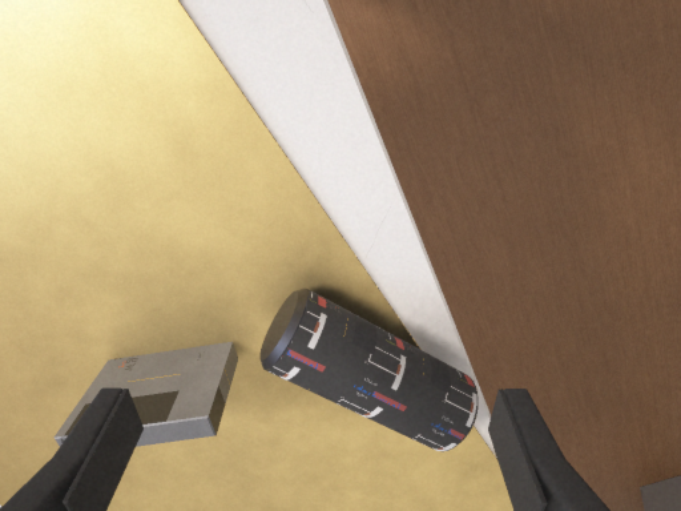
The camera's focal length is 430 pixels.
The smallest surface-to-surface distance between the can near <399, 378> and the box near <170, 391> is 1.0 inches.
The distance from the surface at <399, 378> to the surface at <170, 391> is 5.3 inches.
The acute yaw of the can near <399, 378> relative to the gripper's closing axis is 33 degrees.
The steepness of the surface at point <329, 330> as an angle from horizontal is 55 degrees.
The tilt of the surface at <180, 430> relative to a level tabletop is 0 degrees.
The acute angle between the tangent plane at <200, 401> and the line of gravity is 0 degrees.
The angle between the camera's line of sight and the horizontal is 64 degrees.
